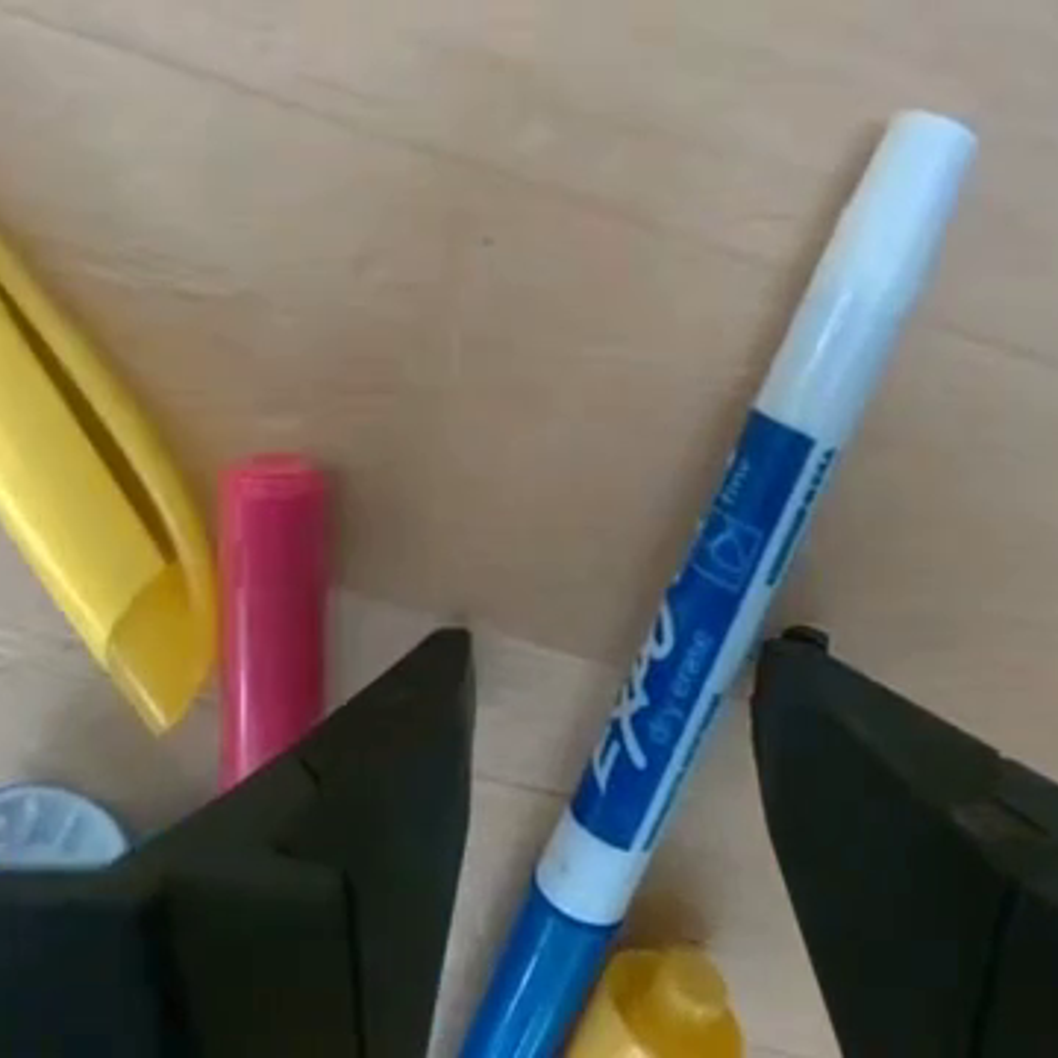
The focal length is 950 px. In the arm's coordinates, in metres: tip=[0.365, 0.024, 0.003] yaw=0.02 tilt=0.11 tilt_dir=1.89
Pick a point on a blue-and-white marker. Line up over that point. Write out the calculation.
Blue-and-white marker: at (727, 624)
Where the gripper would land: (633, 693)
Error right in the picture ≈ 0.009 m
Error up in the picture ≈ 0.010 m
Picture right, in the arm's axes = (cos(yaw), sin(yaw)) = (cos(0.02), sin(0.02)) = (1.000, 0.020)
Picture up, in the arm's axes = (-sin(yaw), cos(yaw)) = (-0.020, 1.000)
Move = error right × picture right + error up × picture up = 0.009 × (1.000, 0.020) + 0.010 × (-0.020, 1.000) = (0.009, 0.010) m
Goal = tip + move = (0.365, 0.024) + (0.009, 0.010) = (0.374, 0.034) m
Distance to move = √(0.009² + 0.010²) = 0.013 m
Lined up to begin with (within 0.02 m)? 0.013 < 0.02, so yes
